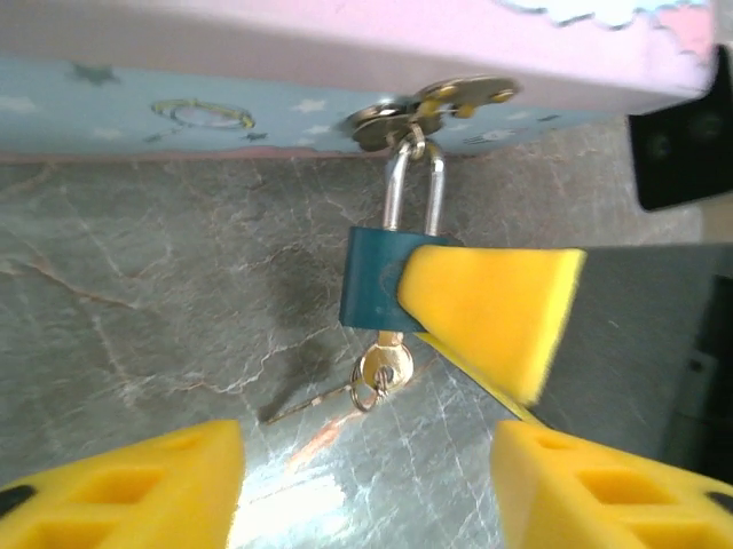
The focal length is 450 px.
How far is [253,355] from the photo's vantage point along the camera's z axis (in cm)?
12.4

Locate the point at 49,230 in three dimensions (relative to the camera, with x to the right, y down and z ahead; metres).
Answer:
(-0.069, -0.010, 0.099)

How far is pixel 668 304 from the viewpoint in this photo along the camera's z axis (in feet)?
0.314

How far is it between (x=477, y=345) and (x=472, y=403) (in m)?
0.082

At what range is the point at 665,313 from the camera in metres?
0.095

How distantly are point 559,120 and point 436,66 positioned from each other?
0.231 ft

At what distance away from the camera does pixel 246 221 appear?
12.4cm

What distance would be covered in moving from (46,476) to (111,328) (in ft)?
0.140

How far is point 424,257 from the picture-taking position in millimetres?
105

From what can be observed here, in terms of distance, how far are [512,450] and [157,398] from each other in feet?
0.272

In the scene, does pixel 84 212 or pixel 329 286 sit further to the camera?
pixel 329 286

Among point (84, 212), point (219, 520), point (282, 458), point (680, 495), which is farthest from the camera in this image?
point (282, 458)

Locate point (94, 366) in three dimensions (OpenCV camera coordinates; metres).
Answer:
(-0.061, 0.021, 0.103)

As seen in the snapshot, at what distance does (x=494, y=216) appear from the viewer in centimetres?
18.0

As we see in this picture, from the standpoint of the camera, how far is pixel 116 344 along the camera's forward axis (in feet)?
0.347

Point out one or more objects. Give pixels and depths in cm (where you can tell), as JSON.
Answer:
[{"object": "hasp", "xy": [441, 97], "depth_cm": 8.4}, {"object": "small key ring", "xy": [364, 395]}]

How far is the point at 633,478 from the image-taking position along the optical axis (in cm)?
7.0

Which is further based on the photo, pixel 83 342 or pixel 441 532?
pixel 441 532
